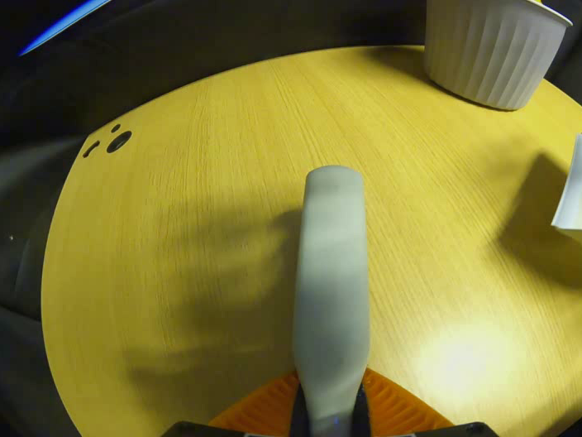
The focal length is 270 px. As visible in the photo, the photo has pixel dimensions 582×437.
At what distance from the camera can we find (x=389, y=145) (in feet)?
0.646

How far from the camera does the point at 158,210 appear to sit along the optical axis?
0.218 m

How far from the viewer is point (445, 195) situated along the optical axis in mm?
166

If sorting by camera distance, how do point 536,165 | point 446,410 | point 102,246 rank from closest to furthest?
point 446,410
point 536,165
point 102,246

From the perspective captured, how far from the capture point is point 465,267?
0.457 ft

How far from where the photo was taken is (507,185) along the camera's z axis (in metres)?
0.158

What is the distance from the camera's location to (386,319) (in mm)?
136

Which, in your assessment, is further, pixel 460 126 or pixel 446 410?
pixel 460 126

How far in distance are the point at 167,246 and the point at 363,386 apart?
17.7cm

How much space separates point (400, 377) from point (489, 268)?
0.100 metres

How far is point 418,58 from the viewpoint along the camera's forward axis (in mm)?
278

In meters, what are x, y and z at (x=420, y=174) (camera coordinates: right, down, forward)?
(0.095, -0.040, 0.178)

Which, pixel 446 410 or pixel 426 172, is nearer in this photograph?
pixel 446 410

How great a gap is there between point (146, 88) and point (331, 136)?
0.343m

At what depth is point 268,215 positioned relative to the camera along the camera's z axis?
0.608 feet

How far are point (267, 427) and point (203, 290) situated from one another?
117mm

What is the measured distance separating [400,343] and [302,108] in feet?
0.793

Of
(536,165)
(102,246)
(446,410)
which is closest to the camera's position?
(446,410)

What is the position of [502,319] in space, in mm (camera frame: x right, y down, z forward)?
(133, 70, 116)

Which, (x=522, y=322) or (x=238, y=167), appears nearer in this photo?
(x=522, y=322)

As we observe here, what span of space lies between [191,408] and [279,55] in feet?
1.576

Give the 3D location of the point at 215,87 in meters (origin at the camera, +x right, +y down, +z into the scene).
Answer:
(-0.112, -0.213, 0.324)

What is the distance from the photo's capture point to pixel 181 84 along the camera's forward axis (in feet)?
1.164
